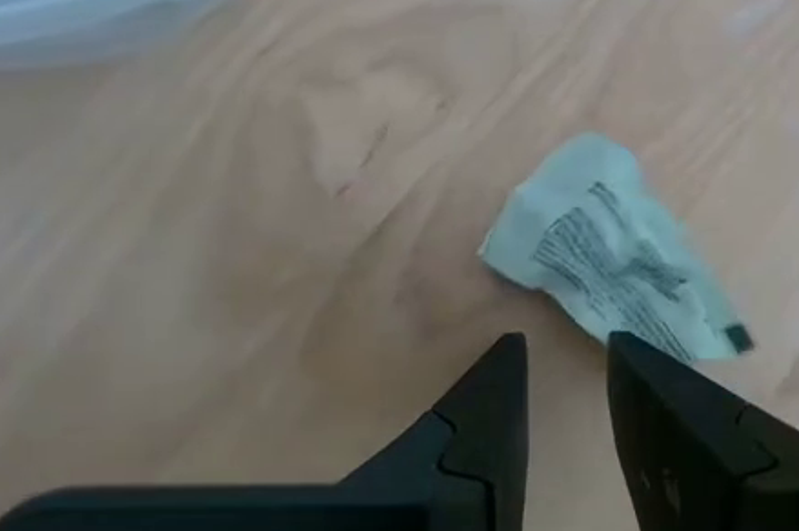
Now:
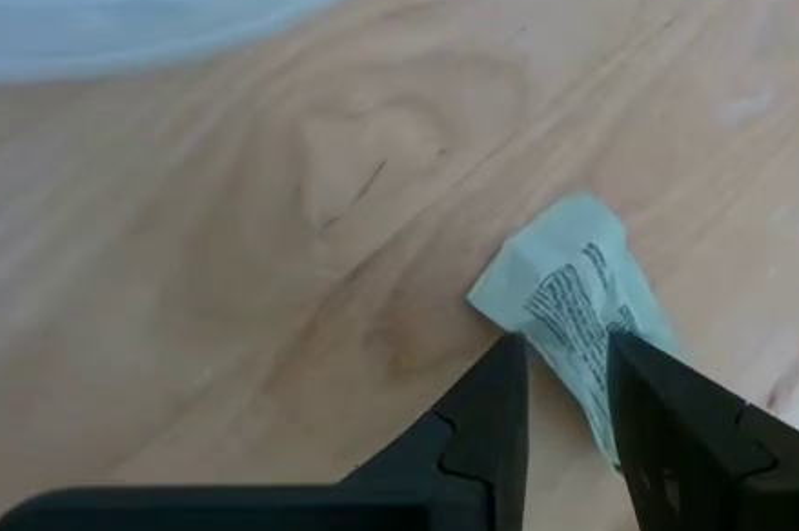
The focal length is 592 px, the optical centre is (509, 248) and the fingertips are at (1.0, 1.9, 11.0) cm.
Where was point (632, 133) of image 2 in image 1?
[634, 60]
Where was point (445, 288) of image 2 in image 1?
[461, 241]
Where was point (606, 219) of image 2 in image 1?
[614, 154]
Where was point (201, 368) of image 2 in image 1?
[238, 345]
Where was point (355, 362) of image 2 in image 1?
[388, 323]
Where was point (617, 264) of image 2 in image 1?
[632, 199]
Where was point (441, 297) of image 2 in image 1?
[459, 251]
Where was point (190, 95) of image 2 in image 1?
[186, 82]
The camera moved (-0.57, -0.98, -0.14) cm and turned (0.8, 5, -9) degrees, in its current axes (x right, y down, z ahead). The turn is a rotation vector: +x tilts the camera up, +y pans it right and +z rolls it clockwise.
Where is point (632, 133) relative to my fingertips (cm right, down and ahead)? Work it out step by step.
In image 1: (634, 60)
Lens distortion: small
Corrected for the turn = (634, 60) rotated by (-0.8, -5, 9) degrees = (607, 89)
Parallax in y = 89 − 133 = -44 px
Pixels from centre = 89 − 248 = -159 px
Depth = (focal length × move down − pixels from centre × move ahead) ÷ parallax = (592 × (-0.98) − (-159) × (-0.14)) ÷ (-44) = (-580.16 − 22.26) ÷ (-44) = -602.42 ÷ (-44) = 13.7 cm
Right of the camera = (x − centre x) × depth ÷ focal length = (632 − 509) × 13.7 ÷ 592 = 2.8 cm
Down from the camera = (y − centre y) × depth ÷ focal length = (133 − 248) × 13.7 ÷ 592 = -2.7 cm
Offset = (right, down, depth) − fingertips = (2.8, -2.7, 13.7) − (1.0, 1.9, 11.0) = (1.8, -4.6, 2.7) cm
Is that point where the fingertips would close? no
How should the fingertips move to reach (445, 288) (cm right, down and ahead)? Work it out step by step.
In image 1: (461, 241)
Lens distortion: small
Corrected for the turn = (461, 241) rotated by (-0.8, -5, 9) degrees = (410, 238)
Parallax in y = 238 − 288 = -50 px
Pixels from centre = 238 − 248 = -10 px
Depth = (focal length × move down − pixels from centre × move ahead) ÷ parallax = (592 × (-0.98) − (-10) × (-0.14)) ÷ (-50) = (-580.16 − 1.4) ÷ (-50) = -581.56 ÷ (-50) = 11.6 cm
Right of the camera = (x − centre x) × depth ÷ focal length = (445 − 509) × 11.6 ÷ 592 = -1.3 cm
Down from the camera = (y − centre y) × depth ÷ focal length = (288 − 248) × 11.6 ÷ 592 = 0.8 cm
Offset = (right, down, depth) − fingertips = (-1.3, 0.8, 11.6) − (1.0, 1.9, 11.0) = (-2.3, -1.1, 0.6) cm
Is that point where the fingertips would close? maybe
